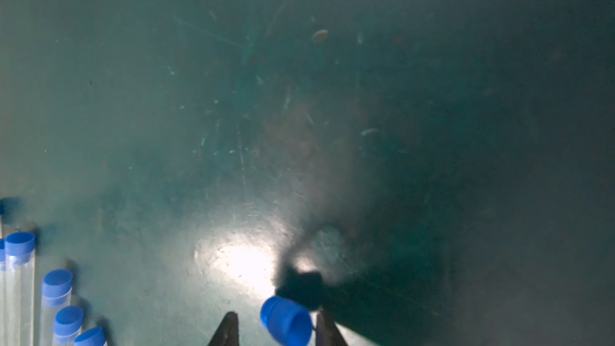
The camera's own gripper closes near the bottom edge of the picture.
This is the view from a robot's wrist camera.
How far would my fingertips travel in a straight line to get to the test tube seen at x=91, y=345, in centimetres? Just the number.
14.1

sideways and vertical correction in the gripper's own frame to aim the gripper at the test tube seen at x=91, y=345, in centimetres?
11.7 to the left / 6.9 down

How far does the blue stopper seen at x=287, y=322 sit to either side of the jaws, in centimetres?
0.5 to the right

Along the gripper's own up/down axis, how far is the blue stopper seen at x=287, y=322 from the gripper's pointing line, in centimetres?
0.7 up

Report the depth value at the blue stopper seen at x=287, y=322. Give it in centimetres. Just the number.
8.9

